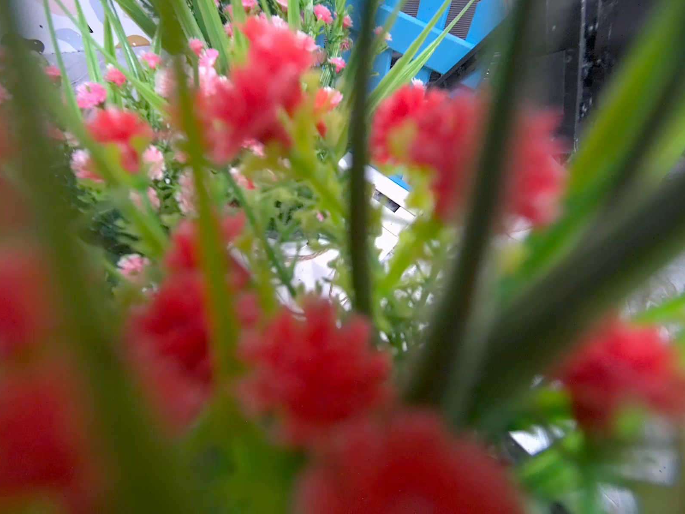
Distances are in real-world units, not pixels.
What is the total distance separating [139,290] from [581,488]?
0.102 meters

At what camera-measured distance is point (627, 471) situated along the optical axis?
4.6 centimetres

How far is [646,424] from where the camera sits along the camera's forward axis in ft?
0.140

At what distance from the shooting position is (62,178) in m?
0.043

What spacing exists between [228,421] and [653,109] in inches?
3.25

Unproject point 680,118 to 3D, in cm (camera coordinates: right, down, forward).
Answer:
(5.4, -2.0, 4.6)

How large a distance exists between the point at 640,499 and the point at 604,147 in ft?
0.182

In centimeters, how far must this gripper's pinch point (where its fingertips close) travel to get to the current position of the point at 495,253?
7.4

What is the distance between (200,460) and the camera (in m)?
0.044

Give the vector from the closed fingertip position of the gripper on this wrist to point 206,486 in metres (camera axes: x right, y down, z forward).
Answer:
(-0.022, -0.020, -0.050)

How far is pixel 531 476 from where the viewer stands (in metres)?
0.066

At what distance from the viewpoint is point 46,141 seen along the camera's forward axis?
43 mm

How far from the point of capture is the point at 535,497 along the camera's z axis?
0.201 feet

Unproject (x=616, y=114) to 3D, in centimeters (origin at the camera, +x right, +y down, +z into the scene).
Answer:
(4.6, -2.3, 4.9)

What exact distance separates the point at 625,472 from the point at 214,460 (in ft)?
0.223

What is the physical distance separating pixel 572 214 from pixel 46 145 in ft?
0.270

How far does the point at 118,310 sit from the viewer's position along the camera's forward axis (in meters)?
0.043

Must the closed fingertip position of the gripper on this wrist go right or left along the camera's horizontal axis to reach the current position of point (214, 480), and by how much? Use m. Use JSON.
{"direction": "left", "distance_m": 0.021}

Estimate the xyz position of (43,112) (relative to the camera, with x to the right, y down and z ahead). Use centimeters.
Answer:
(-4.3, -2.0, 4.3)

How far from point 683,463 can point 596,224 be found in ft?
0.124

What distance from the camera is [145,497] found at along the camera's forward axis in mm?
45
